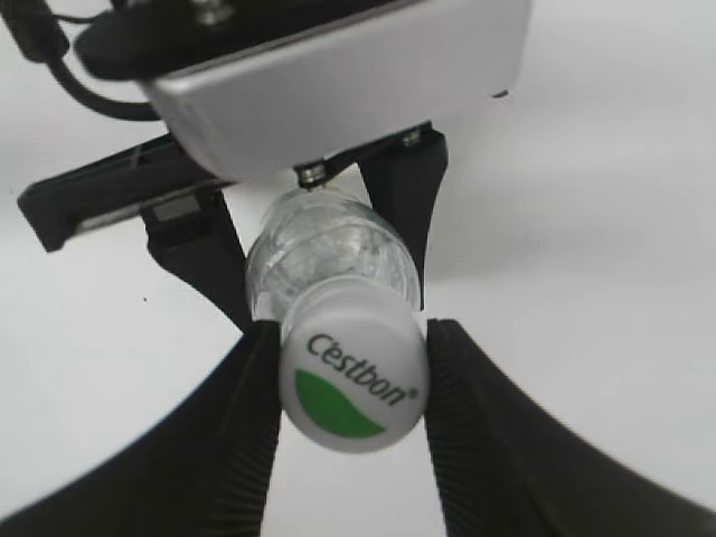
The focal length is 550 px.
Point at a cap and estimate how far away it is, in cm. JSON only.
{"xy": [354, 357], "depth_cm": 10.6}
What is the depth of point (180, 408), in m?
0.084
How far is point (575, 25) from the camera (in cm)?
28.4
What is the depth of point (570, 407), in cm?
31.8
